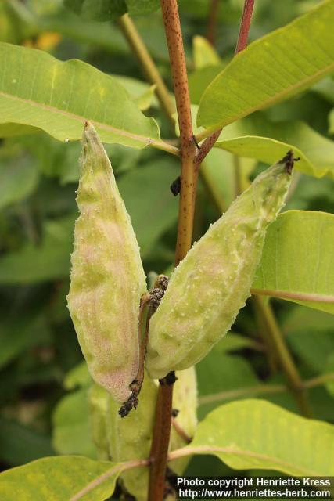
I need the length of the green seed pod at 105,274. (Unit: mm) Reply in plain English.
Tip to tip, the green seed pod at 105,274 measures about 89mm.

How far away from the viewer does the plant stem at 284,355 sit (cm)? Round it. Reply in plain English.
The plant stem at 284,355 appears at a camera distance of 48cm.

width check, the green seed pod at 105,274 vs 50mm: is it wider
No.

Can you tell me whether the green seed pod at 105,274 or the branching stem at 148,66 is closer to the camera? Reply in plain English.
Weighing the green seed pod at 105,274 against the branching stem at 148,66 for camera distance, the nearer is the green seed pod.

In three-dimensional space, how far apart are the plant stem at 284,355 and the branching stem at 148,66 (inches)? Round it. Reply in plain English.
From the plant stem at 284,355 to the branching stem at 148,66 it is 6in.

